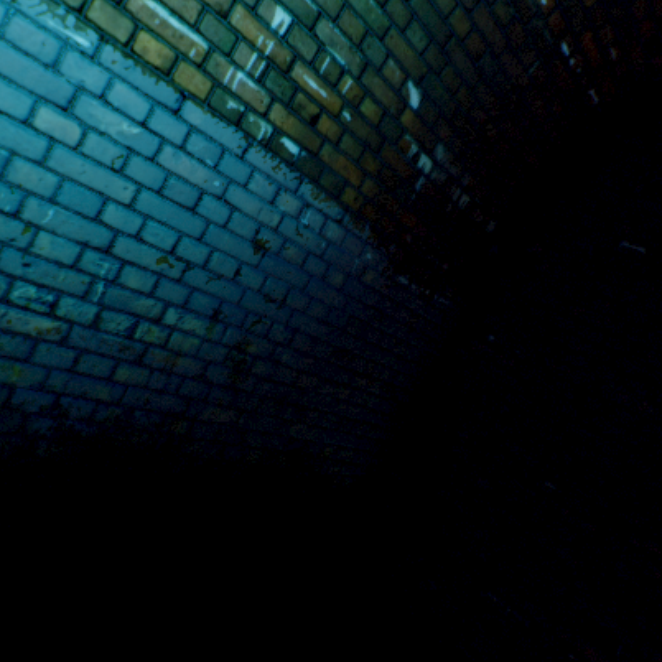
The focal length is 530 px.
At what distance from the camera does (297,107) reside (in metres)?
2.12

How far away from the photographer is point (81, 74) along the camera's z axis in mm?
1609

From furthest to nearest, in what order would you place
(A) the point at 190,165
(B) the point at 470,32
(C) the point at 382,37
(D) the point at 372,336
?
(D) the point at 372,336 → (B) the point at 470,32 → (C) the point at 382,37 → (A) the point at 190,165

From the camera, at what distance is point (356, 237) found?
2.63 meters

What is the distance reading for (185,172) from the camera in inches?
76.6

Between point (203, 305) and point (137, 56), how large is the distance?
965 mm

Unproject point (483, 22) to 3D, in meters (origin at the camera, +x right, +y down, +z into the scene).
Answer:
(0.71, -1.45, 2.40)

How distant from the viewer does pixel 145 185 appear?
6.14 ft

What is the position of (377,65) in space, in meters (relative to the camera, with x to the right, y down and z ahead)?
(0.21, -1.17, 2.25)

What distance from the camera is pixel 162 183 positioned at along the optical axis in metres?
1.91

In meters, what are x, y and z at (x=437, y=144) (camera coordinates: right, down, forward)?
(0.55, -0.97, 2.68)

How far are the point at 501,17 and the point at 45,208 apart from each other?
7.15 feet

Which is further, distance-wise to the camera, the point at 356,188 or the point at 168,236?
the point at 356,188

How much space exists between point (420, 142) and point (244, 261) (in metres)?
1.10

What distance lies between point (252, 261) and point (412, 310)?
47.7 inches

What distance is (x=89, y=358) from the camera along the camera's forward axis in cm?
200

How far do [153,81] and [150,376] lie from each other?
3.74 feet

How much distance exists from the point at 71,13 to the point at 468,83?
6.00 feet

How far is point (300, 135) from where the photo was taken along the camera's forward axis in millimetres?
2182

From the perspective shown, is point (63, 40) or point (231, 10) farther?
point (231, 10)

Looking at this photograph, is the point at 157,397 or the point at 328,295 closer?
the point at 157,397

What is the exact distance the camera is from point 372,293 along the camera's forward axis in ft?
9.44

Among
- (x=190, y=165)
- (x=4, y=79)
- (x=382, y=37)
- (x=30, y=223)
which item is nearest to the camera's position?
(x=4, y=79)
